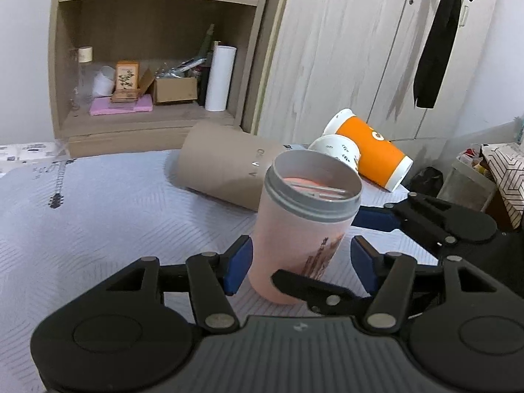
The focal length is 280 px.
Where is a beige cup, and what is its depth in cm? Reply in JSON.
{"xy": [224, 163], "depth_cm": 25.5}
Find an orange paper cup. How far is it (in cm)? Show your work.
Location: (384, 164)
Endpoints: (330, 121), (402, 179)
Size in the image = √((402 - 330)² + (179 - 121)²) = 92 px
Actual size ≈ 13.9 cm
Depth = focal length × actual size / size in the image = 280 × 13.9 / 92 = 42.3 cm
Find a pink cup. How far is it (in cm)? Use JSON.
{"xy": [300, 228], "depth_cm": 15.2}
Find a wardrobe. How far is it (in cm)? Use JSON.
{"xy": [349, 46], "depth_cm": 65.6}
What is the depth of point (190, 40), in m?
0.736
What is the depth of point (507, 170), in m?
0.556
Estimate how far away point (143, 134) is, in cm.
54.8
